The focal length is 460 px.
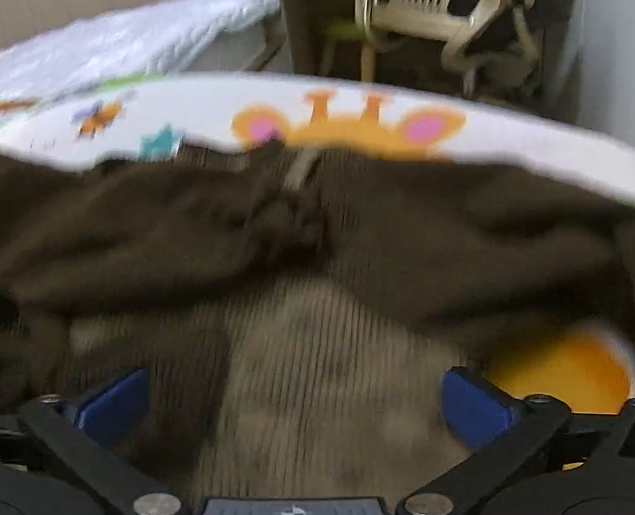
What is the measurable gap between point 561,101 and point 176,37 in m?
1.28

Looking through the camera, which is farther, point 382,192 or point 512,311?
point 382,192

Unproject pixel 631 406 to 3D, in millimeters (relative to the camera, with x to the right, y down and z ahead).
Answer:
(67, 31, 77)

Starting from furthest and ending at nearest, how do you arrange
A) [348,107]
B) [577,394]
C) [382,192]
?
[348,107] → [382,192] → [577,394]

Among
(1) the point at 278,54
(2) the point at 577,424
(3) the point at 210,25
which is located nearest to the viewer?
(2) the point at 577,424

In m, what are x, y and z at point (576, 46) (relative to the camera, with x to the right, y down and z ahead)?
(0.828, -0.669, 1.182)

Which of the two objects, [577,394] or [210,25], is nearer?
[577,394]

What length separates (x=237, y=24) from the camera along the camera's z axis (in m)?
0.95

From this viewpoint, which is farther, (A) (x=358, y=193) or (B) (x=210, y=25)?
(B) (x=210, y=25)

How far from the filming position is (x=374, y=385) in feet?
0.52

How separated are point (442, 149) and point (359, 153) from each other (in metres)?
0.07

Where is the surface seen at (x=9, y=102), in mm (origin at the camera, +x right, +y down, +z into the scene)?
(-523, -270, 628)

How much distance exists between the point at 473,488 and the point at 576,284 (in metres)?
0.14

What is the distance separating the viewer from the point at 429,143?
0.30 metres

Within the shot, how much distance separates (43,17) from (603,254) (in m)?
1.83

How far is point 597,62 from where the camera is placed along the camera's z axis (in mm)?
1041

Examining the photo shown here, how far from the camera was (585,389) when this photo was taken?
0.16 metres

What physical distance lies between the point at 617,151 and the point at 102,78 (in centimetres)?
66.4

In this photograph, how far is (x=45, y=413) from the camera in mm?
76

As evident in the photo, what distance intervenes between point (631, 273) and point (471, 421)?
0.332 feet

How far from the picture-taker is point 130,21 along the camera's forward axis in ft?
3.38

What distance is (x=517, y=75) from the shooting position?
1023 millimetres

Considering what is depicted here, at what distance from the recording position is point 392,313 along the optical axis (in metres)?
0.18
